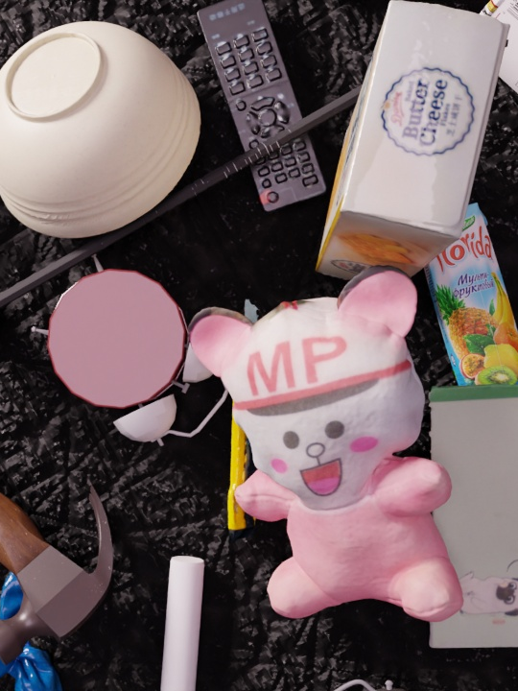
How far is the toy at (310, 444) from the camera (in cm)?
53.2
